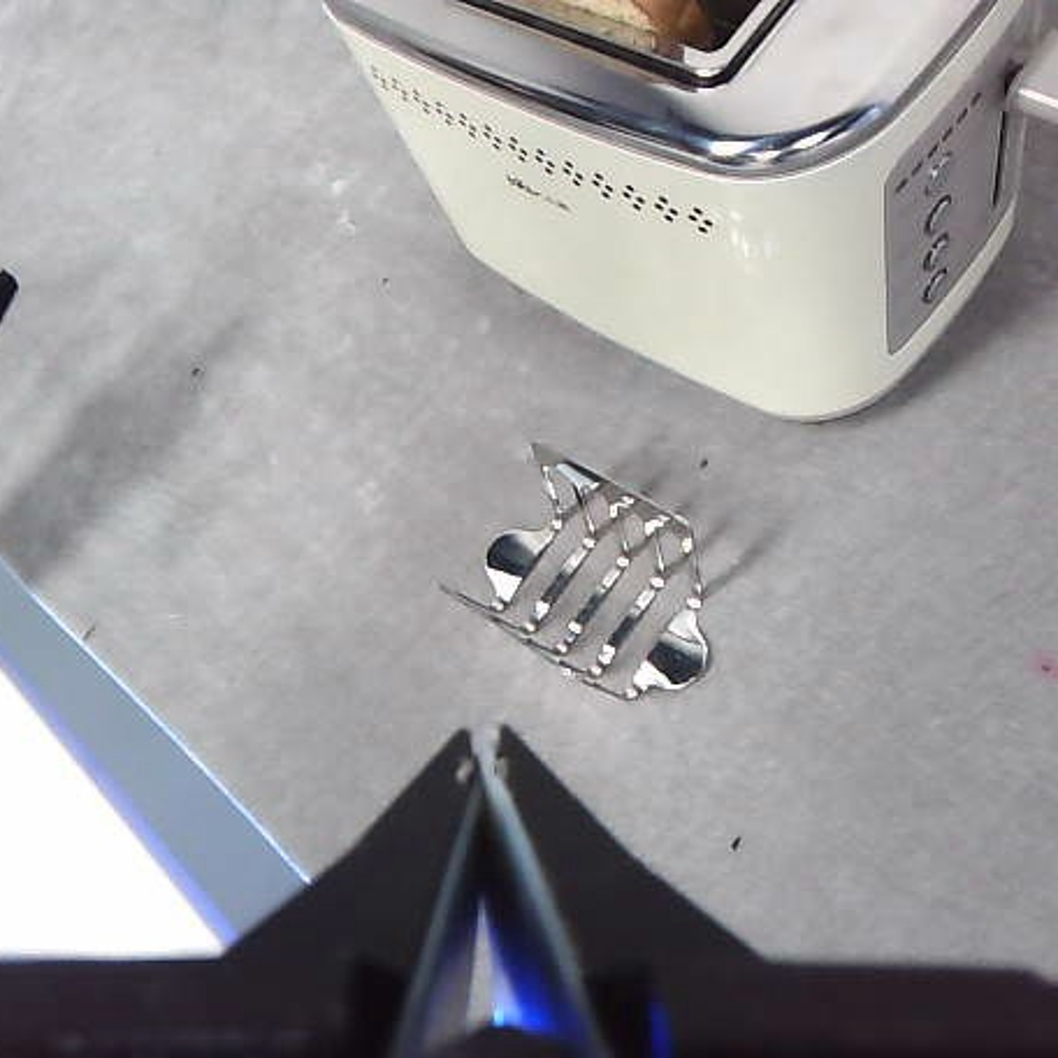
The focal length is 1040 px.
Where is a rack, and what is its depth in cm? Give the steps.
Pixel: (599, 581)
Endpoints: (509, 530), (708, 640)
Size in pixels = sqrt((708 - 509)**2 + (640 - 530)**2) = 227 px
True size ~ 10.6 cm
Distance from the camera = focal length * true size / size in pixels = 1040 * 10.6 / 227 = 48.6 cm
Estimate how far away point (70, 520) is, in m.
0.585
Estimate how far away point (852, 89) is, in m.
0.296
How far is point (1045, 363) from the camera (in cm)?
43.2
